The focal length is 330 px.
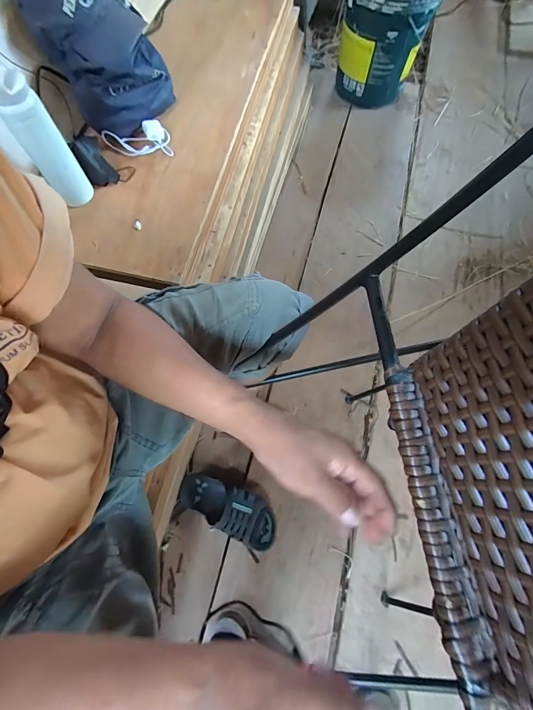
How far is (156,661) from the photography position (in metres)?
0.237

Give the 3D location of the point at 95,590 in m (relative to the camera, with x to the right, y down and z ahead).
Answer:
(-0.182, 0.251, 0.355)

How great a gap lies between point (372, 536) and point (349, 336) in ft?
2.306

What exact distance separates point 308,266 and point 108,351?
0.829 m

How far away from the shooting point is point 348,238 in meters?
1.053

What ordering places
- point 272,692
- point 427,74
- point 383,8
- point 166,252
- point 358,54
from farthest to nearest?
point 427,74 → point 358,54 → point 383,8 → point 166,252 → point 272,692

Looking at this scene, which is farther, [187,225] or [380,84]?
[380,84]

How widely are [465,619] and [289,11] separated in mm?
1446

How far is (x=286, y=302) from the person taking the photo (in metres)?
0.429

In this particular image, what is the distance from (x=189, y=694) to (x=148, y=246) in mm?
657

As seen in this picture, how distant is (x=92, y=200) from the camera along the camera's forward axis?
70.3 cm

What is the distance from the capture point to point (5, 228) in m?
0.224

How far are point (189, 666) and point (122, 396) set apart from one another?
0.288m

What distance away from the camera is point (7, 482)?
273mm

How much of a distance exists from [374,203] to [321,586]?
1083mm

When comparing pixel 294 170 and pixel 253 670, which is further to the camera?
pixel 294 170

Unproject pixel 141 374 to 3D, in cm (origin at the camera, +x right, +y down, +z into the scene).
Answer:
(-13.1, 2.1, 35.0)

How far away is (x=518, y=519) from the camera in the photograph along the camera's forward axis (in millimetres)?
185

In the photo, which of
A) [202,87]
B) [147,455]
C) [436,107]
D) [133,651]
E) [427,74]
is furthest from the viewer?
[427,74]

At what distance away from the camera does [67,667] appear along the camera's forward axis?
0.778ft

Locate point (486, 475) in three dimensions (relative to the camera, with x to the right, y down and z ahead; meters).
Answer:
(0.134, 0.073, 0.203)

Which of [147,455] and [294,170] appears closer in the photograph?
[147,455]

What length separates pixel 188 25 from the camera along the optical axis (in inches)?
37.51
